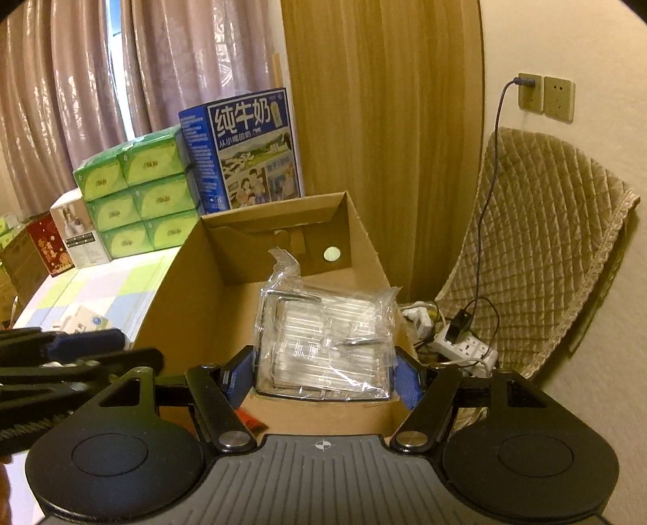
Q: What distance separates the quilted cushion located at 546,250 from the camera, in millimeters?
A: Somewhere near 472 mm.
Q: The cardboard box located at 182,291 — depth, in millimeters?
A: Roughly 319 mm.
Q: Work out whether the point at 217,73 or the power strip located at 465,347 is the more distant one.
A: The more distant is the point at 217,73.
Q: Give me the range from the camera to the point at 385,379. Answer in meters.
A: Its depth is about 0.121 m.
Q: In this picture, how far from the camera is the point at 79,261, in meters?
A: Depth: 0.582 m.
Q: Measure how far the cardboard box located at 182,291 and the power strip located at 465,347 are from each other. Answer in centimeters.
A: They're about 58.8 cm apart.
